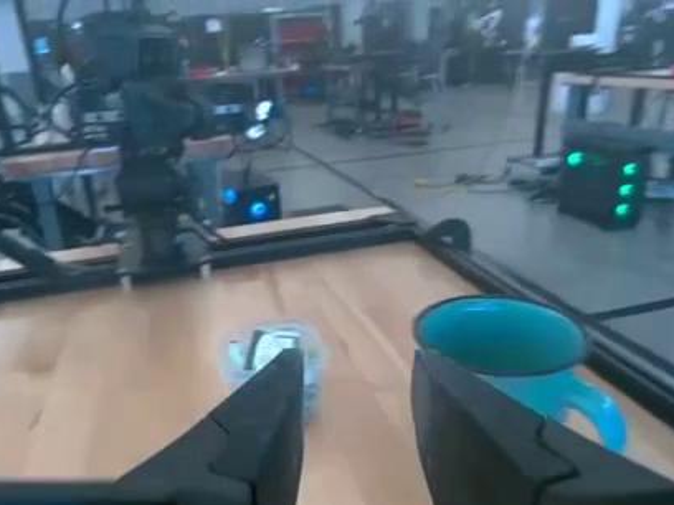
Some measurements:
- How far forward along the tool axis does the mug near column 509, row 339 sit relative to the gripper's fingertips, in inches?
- 10.6 in.
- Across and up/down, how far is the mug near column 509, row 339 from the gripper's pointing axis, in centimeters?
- Right: 14.0 cm, down: 11.6 cm.
